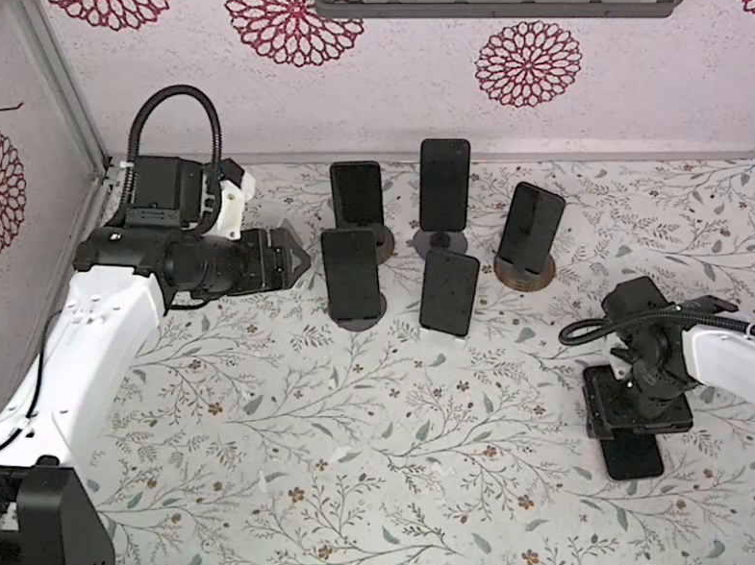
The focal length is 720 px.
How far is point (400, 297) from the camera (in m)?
1.059
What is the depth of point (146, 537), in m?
0.845
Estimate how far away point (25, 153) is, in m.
1.053
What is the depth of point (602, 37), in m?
1.115
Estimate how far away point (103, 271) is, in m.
0.567
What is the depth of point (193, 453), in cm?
91.0
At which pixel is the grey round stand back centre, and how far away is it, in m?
(450, 240), 1.121 m
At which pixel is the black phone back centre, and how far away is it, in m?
(445, 171), 1.021 m
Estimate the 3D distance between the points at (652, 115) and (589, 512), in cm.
69.0
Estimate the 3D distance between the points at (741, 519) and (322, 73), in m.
0.858
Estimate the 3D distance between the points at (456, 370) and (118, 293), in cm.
54.6
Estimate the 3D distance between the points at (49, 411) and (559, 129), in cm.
98.5
